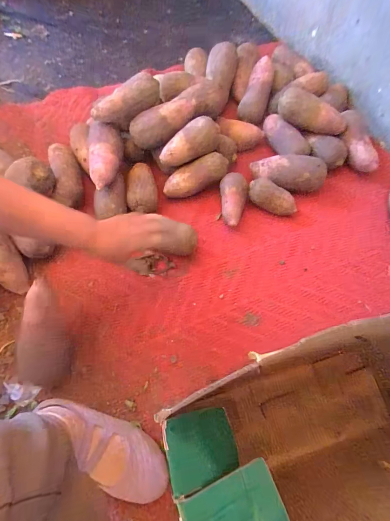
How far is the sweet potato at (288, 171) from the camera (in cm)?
68.2
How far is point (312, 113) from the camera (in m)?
0.672
